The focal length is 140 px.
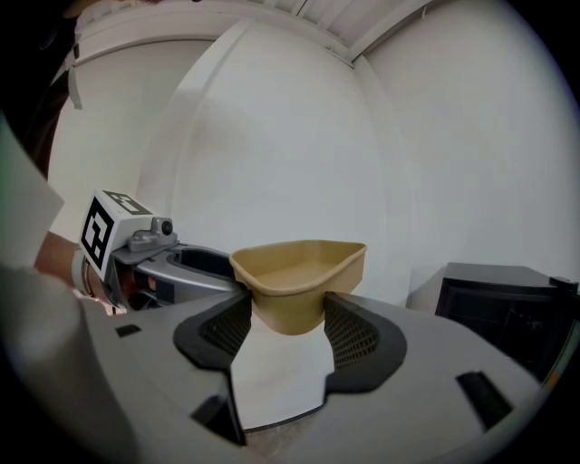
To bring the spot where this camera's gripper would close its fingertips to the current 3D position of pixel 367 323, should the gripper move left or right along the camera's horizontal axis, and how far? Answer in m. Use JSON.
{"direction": "right", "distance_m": 0.041}

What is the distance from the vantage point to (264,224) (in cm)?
37.6

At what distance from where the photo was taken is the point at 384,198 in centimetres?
65.9

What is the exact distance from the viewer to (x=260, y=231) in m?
0.370

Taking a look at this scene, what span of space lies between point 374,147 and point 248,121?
2.335ft

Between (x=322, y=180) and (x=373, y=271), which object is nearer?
(x=322, y=180)

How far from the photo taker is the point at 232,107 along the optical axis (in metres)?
0.334

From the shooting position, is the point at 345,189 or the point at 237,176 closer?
the point at 237,176

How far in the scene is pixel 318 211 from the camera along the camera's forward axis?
458mm

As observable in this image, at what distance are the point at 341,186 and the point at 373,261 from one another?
15.48 inches

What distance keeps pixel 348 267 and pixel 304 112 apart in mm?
607

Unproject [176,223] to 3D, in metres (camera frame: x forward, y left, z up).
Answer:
(0.276, 0.277, 0.014)

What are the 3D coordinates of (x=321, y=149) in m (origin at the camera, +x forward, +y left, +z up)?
(0.477, -0.117, 0.304)

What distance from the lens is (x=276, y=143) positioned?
399 mm

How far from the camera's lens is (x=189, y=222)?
29.1 cm

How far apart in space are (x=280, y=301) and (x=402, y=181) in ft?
2.732

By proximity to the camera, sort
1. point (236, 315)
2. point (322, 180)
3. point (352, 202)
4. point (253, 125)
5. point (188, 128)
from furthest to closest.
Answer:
point (352, 202)
point (322, 180)
point (253, 125)
point (188, 128)
point (236, 315)

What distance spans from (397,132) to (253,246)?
3.205ft

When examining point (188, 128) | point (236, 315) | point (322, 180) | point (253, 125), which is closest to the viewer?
point (236, 315)

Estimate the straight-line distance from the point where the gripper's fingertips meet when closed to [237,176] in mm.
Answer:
339

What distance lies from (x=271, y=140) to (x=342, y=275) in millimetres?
442

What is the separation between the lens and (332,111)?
52.6 cm

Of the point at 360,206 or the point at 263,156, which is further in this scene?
the point at 360,206

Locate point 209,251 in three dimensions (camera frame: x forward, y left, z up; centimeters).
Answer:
(17.0, 11.0, -3.1)

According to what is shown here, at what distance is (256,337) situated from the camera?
342mm

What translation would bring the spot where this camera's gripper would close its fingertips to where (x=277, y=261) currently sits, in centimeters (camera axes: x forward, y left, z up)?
(5.1, 0.8, 1.5)

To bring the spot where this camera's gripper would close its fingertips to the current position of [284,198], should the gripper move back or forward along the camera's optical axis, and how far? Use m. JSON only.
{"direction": "forward", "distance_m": 0.298}
